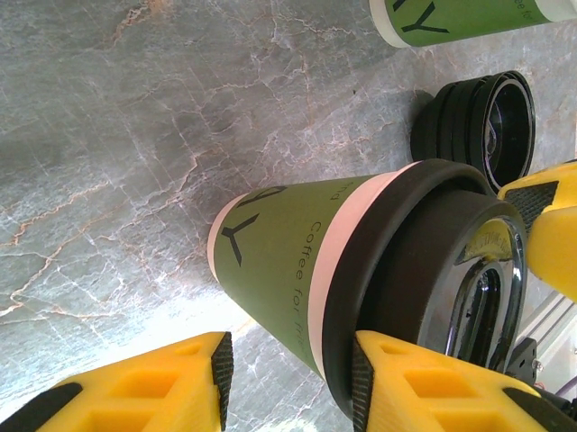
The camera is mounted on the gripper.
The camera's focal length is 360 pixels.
Depth estimate for the spot at pixel (78, 71), please. Answer: It's 14.3 centimetres away.
Camera distance of the cup located at (280, 261)? Answer: I'd estimate 11.5 centimetres.
Where along the depth axis is the spot at pixel (413, 193), counting from the camera? Answer: Roughly 9.4 centimetres from the viewpoint.
What's the as-the-crow-flies distance from the spot at pixel (266, 183) to the cup located at (280, 261)? Answer: About 9.4 centimetres.
distance camera the spot at pixel (57, 198) Answer: Estimated at 14.4 centimetres.
From the camera, how far is the spot at pixel (537, 93)? Answer: 40.6 centimetres, roughly.
I want to know how far the spot at pixel (385, 168) is from the camera. Answer: Close to 26.2 centimetres.
